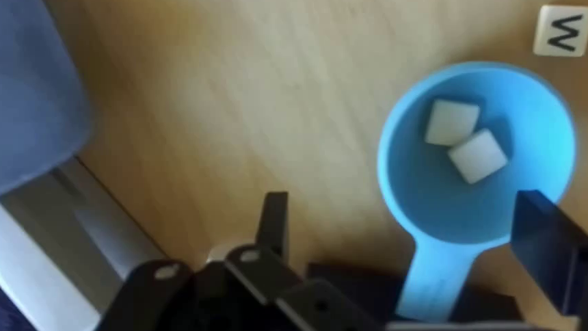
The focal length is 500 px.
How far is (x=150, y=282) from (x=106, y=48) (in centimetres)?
12.7

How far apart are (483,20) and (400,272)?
12.0 cm

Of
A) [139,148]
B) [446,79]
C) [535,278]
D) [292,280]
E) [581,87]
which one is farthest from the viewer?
[139,148]

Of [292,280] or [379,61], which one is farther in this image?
[379,61]

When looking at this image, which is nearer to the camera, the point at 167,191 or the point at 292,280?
the point at 292,280

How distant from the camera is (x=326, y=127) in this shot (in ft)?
0.69

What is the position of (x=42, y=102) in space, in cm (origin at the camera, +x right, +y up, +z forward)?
(-8.7, 2.2, 17.6)

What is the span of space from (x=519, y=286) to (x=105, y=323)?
0.665 feet

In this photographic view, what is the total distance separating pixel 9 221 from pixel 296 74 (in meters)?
0.12

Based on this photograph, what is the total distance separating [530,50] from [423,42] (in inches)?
1.64

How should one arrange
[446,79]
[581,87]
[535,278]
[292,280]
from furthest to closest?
1. [581,87]
2. [446,79]
3. [535,278]
4. [292,280]

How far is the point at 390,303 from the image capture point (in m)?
0.22

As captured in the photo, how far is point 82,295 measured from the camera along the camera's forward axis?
19.7cm

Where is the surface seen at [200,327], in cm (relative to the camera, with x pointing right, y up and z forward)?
(-2.1, -3.7, 11.5)

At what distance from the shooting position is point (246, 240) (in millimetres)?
238

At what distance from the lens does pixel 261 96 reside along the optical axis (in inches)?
8.17

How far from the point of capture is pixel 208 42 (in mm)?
199

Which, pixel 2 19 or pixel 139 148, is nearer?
pixel 2 19

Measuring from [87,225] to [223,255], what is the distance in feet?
0.20

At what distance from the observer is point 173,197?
0.23m

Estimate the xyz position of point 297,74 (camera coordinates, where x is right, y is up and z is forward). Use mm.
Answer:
(2, 37, 202)

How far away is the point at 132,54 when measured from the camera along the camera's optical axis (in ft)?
0.67

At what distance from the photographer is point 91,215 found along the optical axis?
220 millimetres
